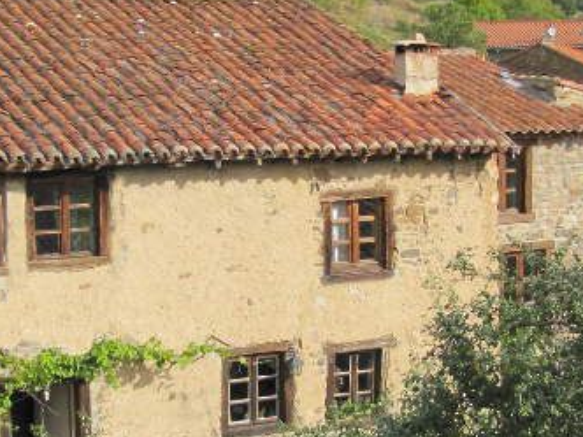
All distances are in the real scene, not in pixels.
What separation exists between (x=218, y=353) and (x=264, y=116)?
10.5 ft

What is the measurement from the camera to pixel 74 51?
20.6 metres

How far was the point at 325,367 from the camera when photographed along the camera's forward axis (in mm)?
19956

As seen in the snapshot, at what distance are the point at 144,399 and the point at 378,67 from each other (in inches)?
246

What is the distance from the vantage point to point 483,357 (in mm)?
8529

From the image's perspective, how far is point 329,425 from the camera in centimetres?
1122

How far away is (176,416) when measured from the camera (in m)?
19.1

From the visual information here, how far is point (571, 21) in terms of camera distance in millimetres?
55845

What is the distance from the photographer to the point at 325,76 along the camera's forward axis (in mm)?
21135

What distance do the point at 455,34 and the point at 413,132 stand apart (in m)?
31.3

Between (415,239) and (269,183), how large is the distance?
2.45 m

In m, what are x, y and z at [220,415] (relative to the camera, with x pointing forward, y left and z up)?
(19.38, 0.94, -2.62)

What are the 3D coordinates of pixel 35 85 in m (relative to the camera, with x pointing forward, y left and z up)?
(19.25, 3.25, 1.71)

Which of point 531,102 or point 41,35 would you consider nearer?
point 41,35

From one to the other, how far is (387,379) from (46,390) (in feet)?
15.7

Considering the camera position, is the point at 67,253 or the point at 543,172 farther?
the point at 543,172

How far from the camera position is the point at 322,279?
19.7 meters

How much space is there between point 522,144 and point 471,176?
20.4 feet

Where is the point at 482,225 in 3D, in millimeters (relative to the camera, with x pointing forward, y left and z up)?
(20738, -2755, -96)

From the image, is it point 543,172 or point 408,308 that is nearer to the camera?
point 408,308

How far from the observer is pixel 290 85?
20597mm
